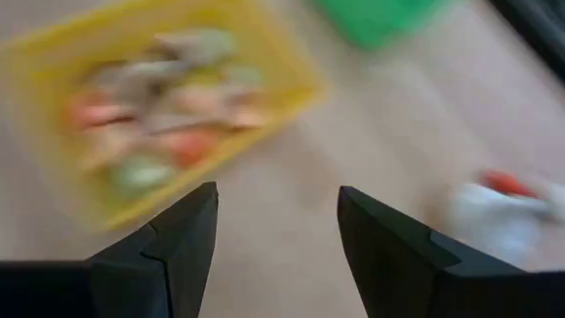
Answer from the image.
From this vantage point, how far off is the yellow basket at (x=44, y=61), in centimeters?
Approx. 18.2 cm.
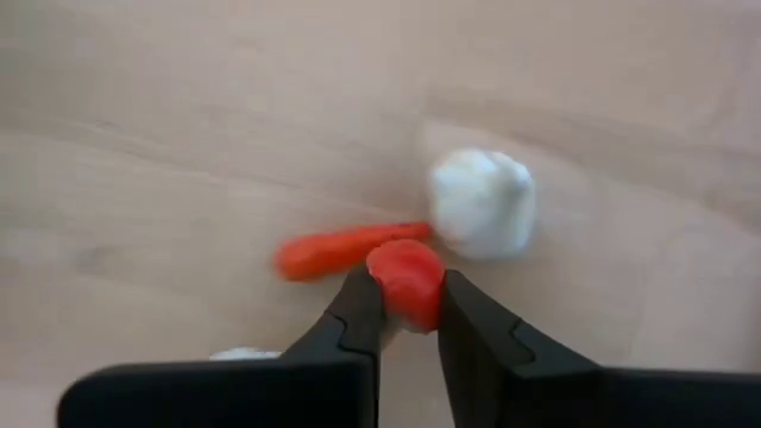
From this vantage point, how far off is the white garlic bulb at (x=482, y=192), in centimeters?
Approx. 11.4 cm.
